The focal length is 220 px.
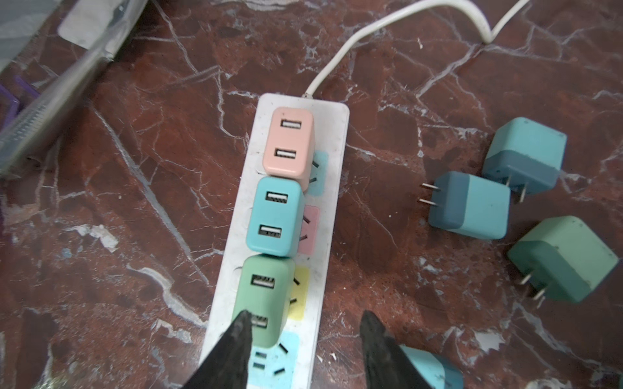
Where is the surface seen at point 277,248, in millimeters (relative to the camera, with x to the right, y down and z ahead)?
(-14, 26, 118)

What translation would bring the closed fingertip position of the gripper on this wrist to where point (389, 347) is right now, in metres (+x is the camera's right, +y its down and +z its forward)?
(0.027, -0.005, -0.024)

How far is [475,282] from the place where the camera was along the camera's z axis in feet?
0.59

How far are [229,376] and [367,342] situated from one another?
52mm

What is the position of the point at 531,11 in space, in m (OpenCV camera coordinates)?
(0.234, -0.177, 0.225)

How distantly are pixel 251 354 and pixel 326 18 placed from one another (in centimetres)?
30.1

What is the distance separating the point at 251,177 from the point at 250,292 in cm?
8.8

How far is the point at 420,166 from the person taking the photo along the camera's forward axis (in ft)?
0.66

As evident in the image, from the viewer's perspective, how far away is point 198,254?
19.6cm

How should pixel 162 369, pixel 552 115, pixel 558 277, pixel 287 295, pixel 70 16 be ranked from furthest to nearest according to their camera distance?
1. pixel 70 16
2. pixel 552 115
3. pixel 162 369
4. pixel 558 277
5. pixel 287 295

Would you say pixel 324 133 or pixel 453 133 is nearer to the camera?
pixel 324 133

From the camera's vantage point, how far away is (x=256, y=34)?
239 mm

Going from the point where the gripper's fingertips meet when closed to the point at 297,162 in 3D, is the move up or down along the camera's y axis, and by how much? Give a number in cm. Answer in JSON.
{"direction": "up", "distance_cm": 6.9}

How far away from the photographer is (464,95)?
211mm

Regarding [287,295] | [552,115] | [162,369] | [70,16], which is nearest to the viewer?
[287,295]

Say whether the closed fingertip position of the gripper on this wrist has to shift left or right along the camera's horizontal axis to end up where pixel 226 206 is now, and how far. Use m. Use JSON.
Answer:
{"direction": "left", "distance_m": 0.072}

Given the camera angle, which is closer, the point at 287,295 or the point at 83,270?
the point at 287,295

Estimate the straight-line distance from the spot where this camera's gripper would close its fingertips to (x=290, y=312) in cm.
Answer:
6.5

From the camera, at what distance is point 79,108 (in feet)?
0.76

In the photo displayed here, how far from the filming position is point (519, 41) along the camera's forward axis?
0.720ft

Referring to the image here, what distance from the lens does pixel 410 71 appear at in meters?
0.22

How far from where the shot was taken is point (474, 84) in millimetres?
213

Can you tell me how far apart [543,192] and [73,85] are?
0.45 m

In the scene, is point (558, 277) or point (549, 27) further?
point (549, 27)

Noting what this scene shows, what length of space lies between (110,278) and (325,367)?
20.0 cm

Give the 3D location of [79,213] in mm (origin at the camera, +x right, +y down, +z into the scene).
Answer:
(-215, 15, 210)

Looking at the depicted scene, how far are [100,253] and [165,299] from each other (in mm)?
76
